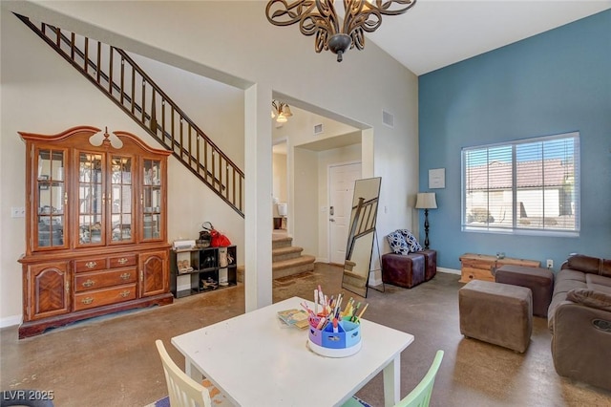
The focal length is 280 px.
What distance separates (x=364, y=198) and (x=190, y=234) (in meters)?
2.78

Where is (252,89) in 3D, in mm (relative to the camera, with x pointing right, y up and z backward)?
(-529, 1138, -2809)

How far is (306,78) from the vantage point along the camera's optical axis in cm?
334

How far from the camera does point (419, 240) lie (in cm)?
562

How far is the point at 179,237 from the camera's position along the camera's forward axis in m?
4.27

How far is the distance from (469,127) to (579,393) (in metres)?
4.21

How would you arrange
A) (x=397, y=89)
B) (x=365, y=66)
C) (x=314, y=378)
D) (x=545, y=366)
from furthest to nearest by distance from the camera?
(x=397, y=89) → (x=365, y=66) → (x=545, y=366) → (x=314, y=378)

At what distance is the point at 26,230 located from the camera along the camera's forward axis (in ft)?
9.28

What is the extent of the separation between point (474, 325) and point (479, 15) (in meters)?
4.02

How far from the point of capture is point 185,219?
14.2 ft

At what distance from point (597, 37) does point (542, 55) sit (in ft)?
1.90

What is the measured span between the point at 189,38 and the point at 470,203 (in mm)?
4977

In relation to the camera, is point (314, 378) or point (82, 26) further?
point (82, 26)

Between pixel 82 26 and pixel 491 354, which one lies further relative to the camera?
pixel 491 354

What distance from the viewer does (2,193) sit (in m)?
3.02

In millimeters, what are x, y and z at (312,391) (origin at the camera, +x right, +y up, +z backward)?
(26, -681, -1022)

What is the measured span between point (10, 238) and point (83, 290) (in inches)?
38.6

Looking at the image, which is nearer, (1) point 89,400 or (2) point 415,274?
(1) point 89,400

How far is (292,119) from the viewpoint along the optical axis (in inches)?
241

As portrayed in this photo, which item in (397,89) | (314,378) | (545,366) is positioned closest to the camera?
(314,378)

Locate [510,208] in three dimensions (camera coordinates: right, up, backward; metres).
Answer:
(3.38, -0.09, -4.65)

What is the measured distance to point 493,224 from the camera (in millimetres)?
4809

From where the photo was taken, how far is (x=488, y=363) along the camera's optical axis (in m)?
2.32
